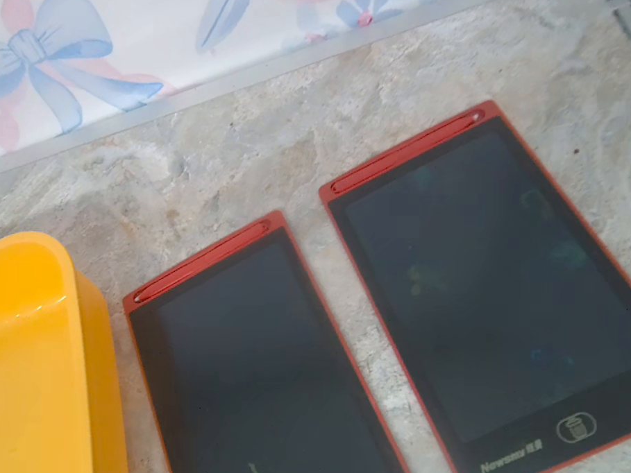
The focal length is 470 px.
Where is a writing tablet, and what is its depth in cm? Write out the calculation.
Pixel: (287, 469)
Edges: (167, 459), (355, 367)
Span in the image = √((355 − 167)² + (459 − 367)²) = 209 px
Real span ≈ 13.9 cm
Depth = focal length × real span ÷ span in the image = 470 × 13.9 ÷ 209 = 31.3 cm
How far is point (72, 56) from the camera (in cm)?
38.2
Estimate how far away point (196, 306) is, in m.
0.354
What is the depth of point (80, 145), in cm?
44.5
